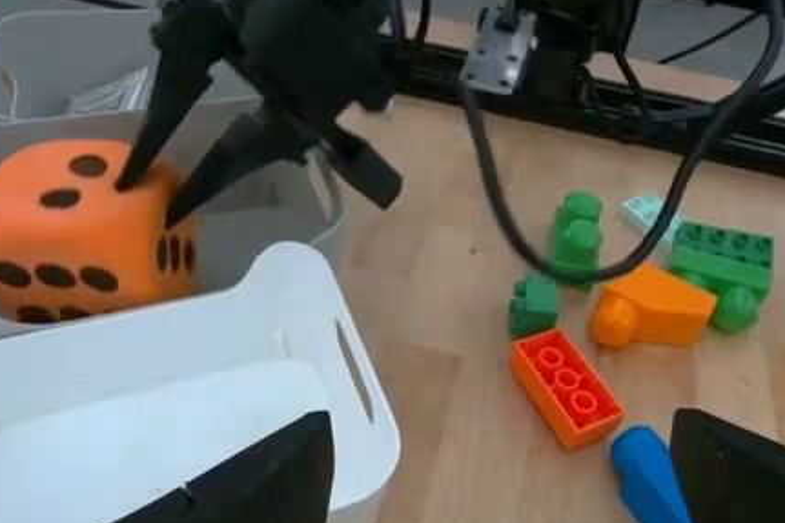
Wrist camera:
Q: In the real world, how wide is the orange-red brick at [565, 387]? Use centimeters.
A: 3.8 centimeters
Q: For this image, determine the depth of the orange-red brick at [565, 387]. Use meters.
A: 0.313 meters
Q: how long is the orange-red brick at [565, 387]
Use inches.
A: 2.6 inches
